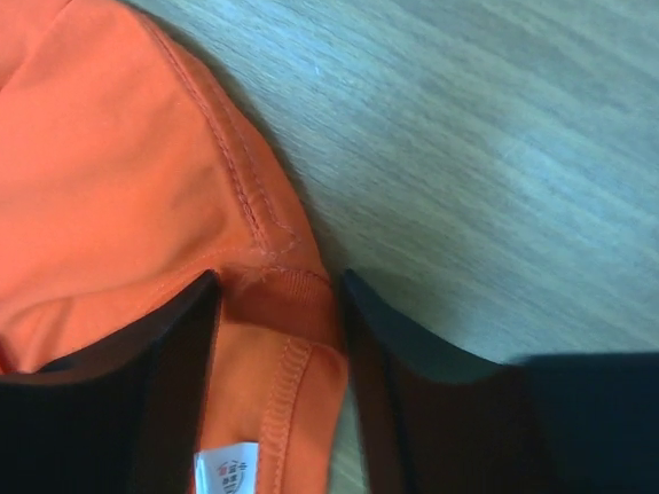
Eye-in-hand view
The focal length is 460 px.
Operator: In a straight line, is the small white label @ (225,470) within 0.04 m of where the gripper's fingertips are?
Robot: no
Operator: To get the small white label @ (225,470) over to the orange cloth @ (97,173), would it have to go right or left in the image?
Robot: left
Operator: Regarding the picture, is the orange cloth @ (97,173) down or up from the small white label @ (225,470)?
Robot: up
